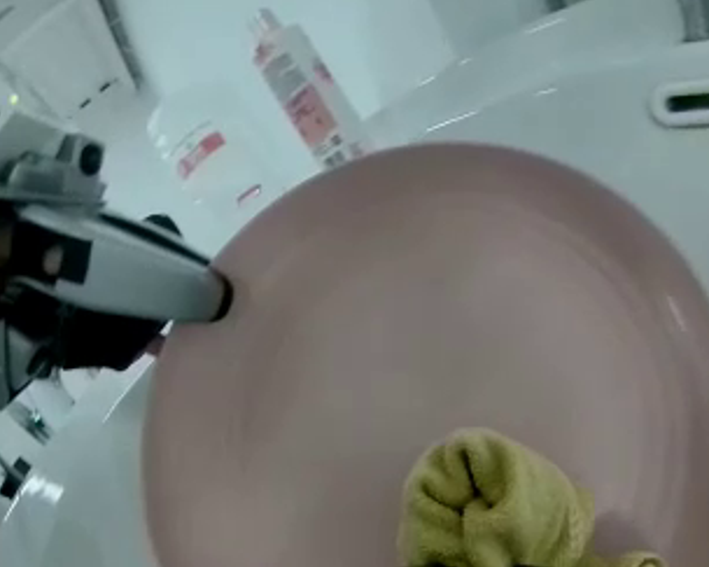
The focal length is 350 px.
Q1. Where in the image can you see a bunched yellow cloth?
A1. 490,498

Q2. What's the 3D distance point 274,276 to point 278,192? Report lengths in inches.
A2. 49.2 in.

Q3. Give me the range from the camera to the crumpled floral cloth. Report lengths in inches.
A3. Not in the image.

